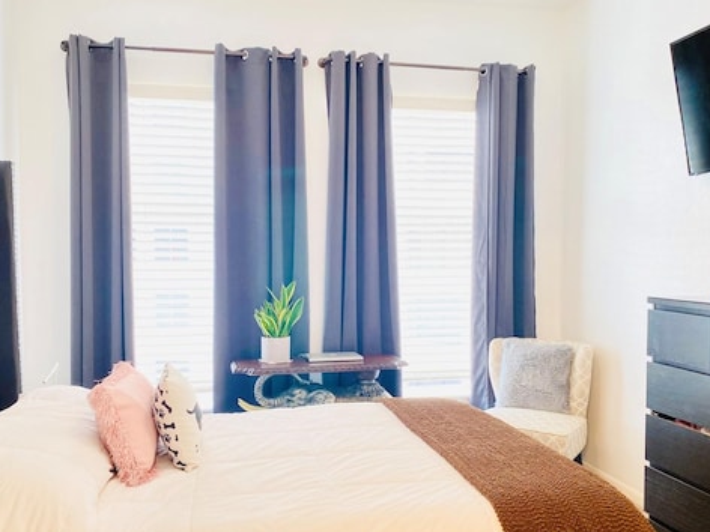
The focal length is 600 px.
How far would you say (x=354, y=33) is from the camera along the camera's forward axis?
3716mm

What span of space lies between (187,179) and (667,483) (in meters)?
2.91

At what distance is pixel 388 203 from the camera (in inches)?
143

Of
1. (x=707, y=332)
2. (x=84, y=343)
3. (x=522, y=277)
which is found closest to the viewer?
(x=707, y=332)

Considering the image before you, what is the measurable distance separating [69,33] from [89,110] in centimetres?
48

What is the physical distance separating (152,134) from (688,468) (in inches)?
125

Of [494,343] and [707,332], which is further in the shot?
[494,343]

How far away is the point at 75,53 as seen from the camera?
3.27 metres

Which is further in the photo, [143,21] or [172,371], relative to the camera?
[143,21]

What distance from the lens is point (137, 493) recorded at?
1678 mm

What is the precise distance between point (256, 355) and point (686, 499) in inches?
88.8

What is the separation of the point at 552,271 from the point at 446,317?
80 centimetres

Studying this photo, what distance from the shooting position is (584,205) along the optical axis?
3.78 metres

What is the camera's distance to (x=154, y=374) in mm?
3540

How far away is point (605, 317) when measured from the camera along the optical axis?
3550 mm

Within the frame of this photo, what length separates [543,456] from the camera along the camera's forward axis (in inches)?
77.4

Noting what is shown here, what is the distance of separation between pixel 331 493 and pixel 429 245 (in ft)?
7.88

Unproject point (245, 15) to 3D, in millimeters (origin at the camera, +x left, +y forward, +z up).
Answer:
(646, 3579, 1484)

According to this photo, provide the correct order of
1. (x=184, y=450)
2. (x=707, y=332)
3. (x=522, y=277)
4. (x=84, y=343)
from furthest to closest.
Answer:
(x=522, y=277) > (x=84, y=343) > (x=707, y=332) > (x=184, y=450)

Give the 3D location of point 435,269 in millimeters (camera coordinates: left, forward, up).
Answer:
(-526, 3899, -26)

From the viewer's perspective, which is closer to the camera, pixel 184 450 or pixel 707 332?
pixel 184 450

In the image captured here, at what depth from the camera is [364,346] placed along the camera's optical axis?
362cm

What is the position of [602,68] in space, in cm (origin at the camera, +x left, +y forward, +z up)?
(-149, 360, 119)
